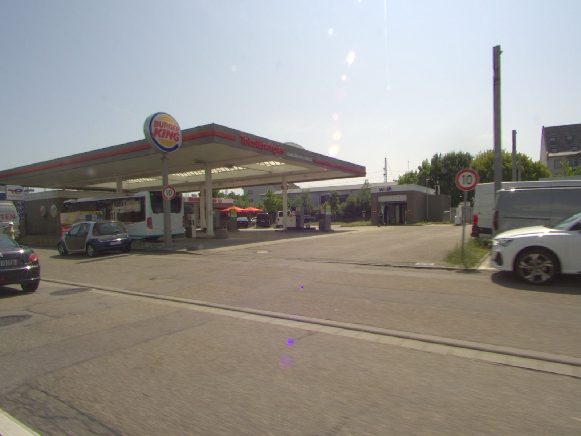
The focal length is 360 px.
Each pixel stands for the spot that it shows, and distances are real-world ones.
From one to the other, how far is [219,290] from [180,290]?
2.97 feet

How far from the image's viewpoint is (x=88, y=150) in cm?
2456

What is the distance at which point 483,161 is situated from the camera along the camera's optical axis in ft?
185

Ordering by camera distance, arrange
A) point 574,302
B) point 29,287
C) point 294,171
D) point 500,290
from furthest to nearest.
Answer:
point 294,171, point 29,287, point 500,290, point 574,302

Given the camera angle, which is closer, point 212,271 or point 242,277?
point 242,277

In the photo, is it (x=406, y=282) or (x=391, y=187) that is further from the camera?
(x=391, y=187)

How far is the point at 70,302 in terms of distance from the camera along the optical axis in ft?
23.6

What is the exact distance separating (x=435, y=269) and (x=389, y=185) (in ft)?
111

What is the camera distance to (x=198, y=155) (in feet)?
73.7

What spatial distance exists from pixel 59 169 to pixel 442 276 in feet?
91.6

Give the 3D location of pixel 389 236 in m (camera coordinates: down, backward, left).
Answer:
(1.10, -21.46, -6.08)

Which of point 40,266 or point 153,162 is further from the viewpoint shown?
point 153,162

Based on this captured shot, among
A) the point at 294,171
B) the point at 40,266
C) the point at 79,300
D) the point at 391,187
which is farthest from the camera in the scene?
the point at 391,187

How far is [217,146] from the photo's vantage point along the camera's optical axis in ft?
64.8

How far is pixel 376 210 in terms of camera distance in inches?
1682

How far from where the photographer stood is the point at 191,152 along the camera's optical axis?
21453 millimetres

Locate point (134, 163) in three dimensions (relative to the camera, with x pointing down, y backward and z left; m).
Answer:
(-3.60, -25.31, 10.71)

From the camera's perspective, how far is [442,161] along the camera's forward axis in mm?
62773

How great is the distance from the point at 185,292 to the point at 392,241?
12524 mm

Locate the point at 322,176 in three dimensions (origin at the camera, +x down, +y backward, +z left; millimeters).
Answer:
(-3817, -34011, -3121)

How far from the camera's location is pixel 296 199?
3076 inches

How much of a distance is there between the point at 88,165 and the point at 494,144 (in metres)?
25.8

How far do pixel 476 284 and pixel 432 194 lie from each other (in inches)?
1558
